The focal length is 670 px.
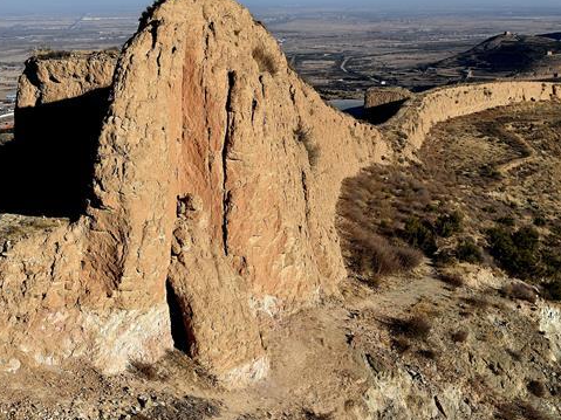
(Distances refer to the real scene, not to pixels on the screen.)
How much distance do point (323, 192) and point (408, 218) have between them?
4.45 m

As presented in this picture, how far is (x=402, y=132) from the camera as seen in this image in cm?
2926

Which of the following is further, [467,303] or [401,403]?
[467,303]

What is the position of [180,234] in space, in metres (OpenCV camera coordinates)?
(-1.70, 0.41, 11.53)

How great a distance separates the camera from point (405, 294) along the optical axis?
649 inches

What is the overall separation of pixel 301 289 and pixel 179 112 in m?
4.57

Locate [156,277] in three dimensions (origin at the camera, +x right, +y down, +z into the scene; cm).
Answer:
(-204, 111, 1115)

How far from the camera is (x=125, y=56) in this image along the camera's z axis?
10.9 meters

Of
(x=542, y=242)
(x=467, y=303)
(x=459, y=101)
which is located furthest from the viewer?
(x=459, y=101)

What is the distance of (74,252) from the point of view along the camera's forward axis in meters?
10.7

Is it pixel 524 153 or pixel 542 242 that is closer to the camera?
pixel 542 242

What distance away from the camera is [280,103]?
47.6 feet

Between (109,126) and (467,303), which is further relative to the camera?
(467,303)

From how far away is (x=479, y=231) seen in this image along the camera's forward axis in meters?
21.5

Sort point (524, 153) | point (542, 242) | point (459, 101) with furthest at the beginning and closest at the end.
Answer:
point (459, 101) > point (524, 153) > point (542, 242)

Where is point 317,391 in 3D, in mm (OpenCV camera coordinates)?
(674, 3247, 12252)

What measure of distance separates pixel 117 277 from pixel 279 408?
3543 mm

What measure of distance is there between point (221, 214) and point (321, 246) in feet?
11.9

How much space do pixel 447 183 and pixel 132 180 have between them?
17967 millimetres

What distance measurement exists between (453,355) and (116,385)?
757 cm

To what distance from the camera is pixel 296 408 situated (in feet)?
38.5

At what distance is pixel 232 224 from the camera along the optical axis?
1270 centimetres

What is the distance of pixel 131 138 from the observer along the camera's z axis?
10.7m
